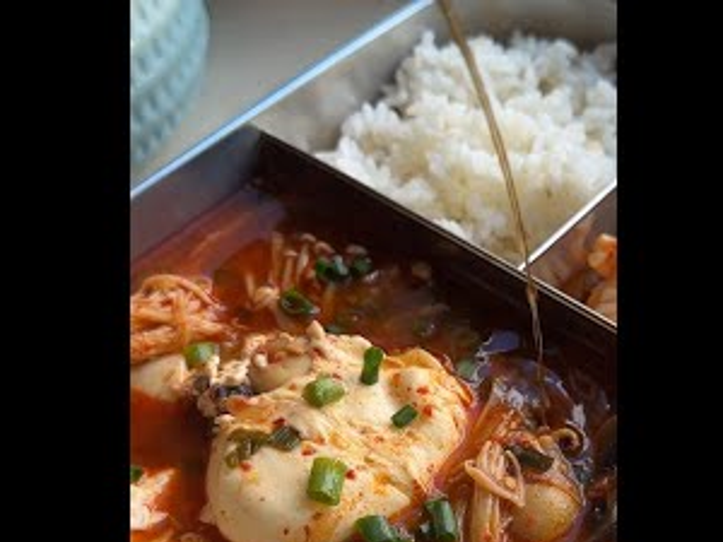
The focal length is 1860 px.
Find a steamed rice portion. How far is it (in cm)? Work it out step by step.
Pixel: (461, 148)
Edges: (321, 157), (613, 119)
Span in pixels = sqrt((613 - 321)^2 + (157 - 119)^2) = 294 px
True span ≈ 8.8 cm
Distance from the camera = focal length * true span / span in pixels = 1860 * 8.8 / 294 = 55.7 cm
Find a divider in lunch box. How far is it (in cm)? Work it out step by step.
Pixel: (439, 254)
Edges: (261, 152), (613, 355)
Span in pixels = sqrt((613 - 261)^2 + (355 - 152)^2) = 406 px
True span ≈ 10.7 cm
Distance from the camera = focal length * true span / span in pixels = 1860 * 10.7 / 406 = 49.0 cm
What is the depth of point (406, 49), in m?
0.580
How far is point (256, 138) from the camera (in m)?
0.520
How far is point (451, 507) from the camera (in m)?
0.424
